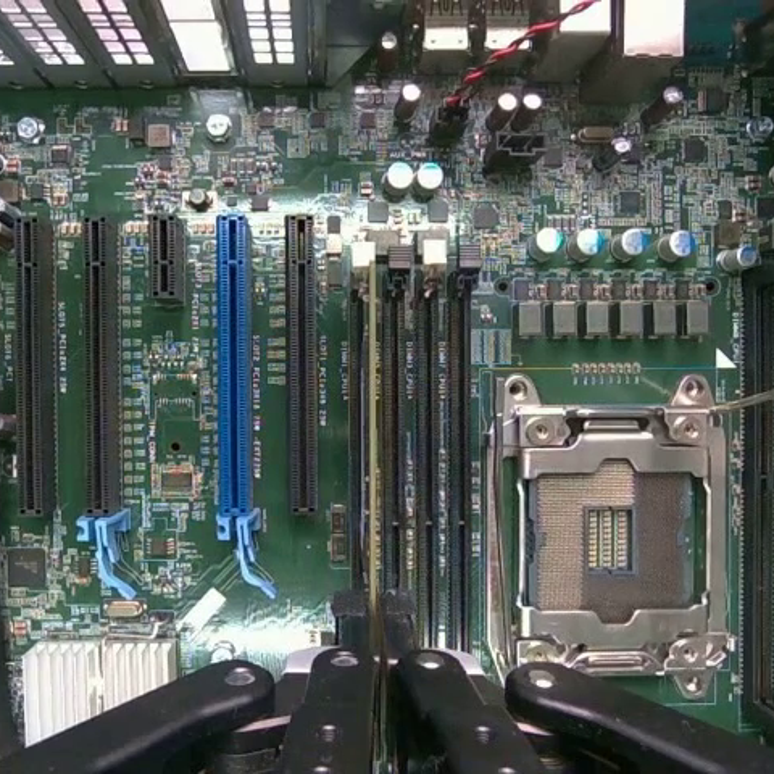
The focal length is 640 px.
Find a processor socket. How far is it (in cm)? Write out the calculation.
Location: (618, 487)
Edge pixels: (609, 405), (613, 674)
Span in the image = √((613 - 609)² + (674 - 405)²) = 269 px
Actual span ≈ 8.5 cm
Depth = focal length × actual span / span in the image = 640 × 8.5 / 269 = 20.2 cm
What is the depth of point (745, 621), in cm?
20.3
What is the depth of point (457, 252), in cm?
20.0
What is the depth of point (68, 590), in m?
0.201
